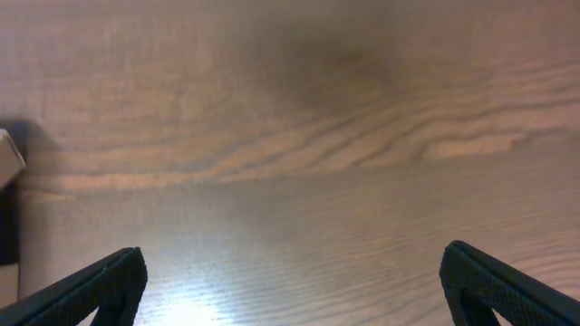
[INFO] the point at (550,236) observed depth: 310 millimetres
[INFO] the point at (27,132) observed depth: 301 millimetres
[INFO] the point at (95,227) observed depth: 293 millimetres
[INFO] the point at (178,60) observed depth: 316 millimetres
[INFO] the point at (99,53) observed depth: 313 millimetres
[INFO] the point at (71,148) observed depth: 301 millimetres
